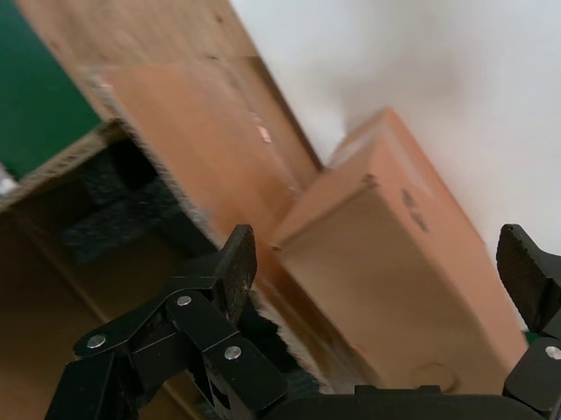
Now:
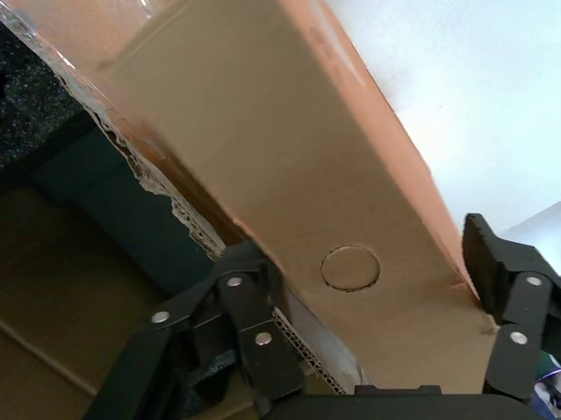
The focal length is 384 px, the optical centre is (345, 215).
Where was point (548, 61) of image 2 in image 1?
out of view
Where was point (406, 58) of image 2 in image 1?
[463, 169]
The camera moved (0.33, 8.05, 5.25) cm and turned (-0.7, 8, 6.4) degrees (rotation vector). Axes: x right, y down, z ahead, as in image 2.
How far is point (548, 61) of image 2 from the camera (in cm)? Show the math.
In image 1: out of view, so can't triangulate
Depth ≈ 35.7 cm
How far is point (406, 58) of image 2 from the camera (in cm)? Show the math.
In image 1: (463, 169)
Lens distortion: small
Corrected for the turn = (463, 169) rotated by (0.7, -8, -6.4) degrees = (401, 156)
Shift in y = 156 − 58 = 98 px
Pixels from centre = 156 − 215 = -59 px
Depth = (focal length × move down − pixels from centre × move ahead) / shift = (384 × 8.05 − (-59) × 5.25) / 98 = (3091.2 − (-309.75)) / 98 = 3400.95 / 98 = 34.7 cm
